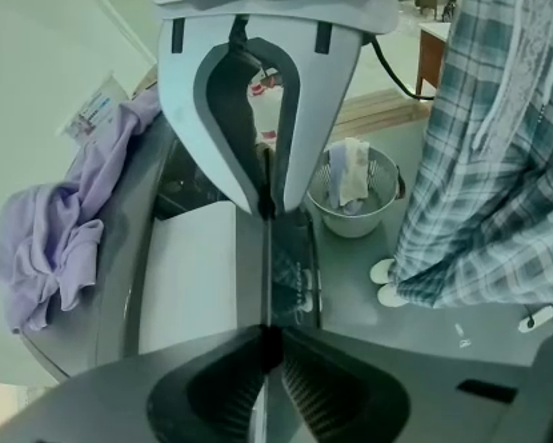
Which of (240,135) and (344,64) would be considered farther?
(240,135)

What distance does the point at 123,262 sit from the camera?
5.99 inches

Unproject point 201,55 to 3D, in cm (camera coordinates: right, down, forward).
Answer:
(-3.4, -7.9, 7.5)

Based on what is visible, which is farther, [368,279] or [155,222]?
[368,279]

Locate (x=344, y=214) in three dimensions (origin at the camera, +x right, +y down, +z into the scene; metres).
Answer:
(0.328, -0.036, 0.943)

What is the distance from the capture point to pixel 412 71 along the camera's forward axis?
1.374m

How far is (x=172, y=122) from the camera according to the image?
99 mm

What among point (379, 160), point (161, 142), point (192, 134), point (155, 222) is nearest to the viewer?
point (192, 134)

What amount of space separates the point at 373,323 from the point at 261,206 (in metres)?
0.841

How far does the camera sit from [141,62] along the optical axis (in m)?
1.294

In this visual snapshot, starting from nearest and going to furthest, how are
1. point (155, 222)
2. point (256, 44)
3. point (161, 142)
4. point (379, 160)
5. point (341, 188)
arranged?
point (256, 44), point (155, 222), point (161, 142), point (379, 160), point (341, 188)

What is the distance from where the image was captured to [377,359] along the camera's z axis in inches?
2.43

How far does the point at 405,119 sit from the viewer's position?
1133mm

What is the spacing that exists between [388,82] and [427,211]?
1.562 m

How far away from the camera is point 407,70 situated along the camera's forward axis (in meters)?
1.393

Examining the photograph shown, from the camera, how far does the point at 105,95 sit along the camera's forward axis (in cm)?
26.4

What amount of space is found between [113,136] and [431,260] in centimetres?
71.1

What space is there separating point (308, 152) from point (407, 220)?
45.8cm

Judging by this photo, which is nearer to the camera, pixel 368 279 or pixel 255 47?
pixel 255 47

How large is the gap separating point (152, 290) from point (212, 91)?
156 mm

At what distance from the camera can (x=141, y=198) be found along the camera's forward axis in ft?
0.596

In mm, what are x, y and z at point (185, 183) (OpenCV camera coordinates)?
(-107, -46, 223)

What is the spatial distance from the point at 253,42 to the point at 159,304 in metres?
0.186
